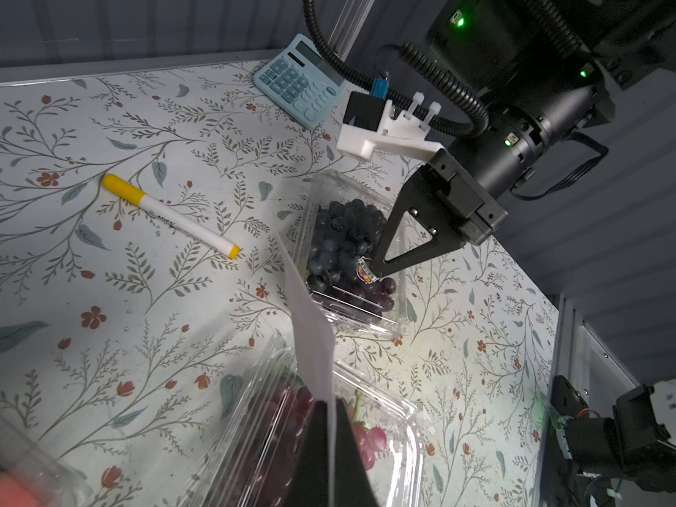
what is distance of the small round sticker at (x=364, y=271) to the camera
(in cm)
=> 27.7 centimeters
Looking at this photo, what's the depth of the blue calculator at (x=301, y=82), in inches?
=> 18.7 inches
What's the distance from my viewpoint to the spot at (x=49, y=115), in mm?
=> 272 millimeters
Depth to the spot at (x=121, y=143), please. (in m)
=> 0.297 meters
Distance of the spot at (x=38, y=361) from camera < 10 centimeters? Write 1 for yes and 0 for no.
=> 0
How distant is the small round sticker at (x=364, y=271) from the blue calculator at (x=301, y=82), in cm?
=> 35.8 centimeters
